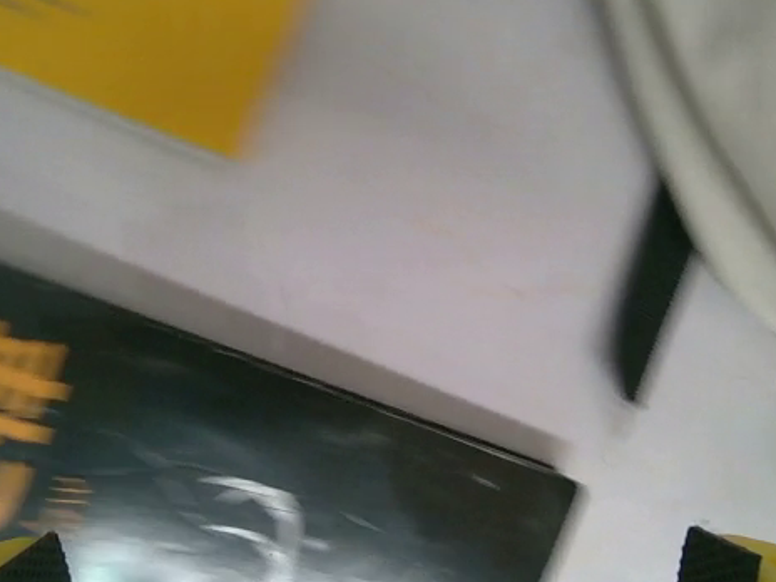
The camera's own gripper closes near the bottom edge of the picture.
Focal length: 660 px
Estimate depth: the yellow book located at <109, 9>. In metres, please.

0.146 metres

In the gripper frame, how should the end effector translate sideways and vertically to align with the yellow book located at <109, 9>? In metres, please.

0.059 metres to the left and 0.070 metres up

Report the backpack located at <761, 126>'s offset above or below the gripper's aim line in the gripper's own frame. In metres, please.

0.037 metres up

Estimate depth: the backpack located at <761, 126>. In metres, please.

0.199 metres

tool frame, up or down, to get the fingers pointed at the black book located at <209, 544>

down

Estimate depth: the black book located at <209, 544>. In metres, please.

0.170 metres

